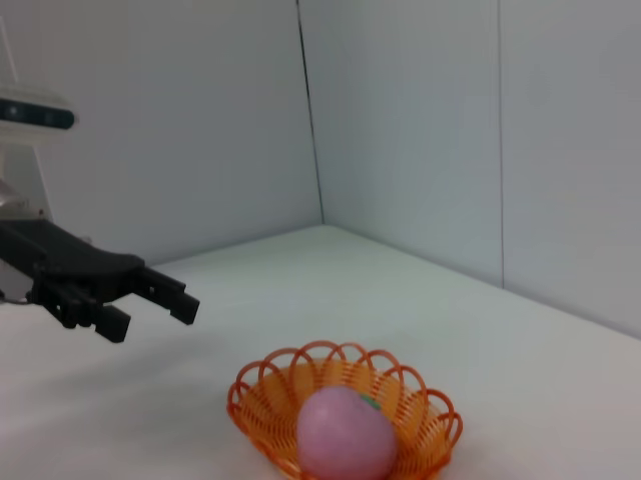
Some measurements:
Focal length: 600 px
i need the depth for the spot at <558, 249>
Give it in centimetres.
About 59.9cm
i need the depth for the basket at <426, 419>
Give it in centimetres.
About 41.3cm
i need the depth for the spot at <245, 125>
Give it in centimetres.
About 90.1cm
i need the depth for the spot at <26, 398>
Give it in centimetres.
About 54.7cm
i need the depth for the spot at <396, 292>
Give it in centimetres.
About 68.3cm
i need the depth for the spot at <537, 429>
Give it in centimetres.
About 42.5cm
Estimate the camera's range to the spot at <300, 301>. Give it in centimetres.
About 68.7cm
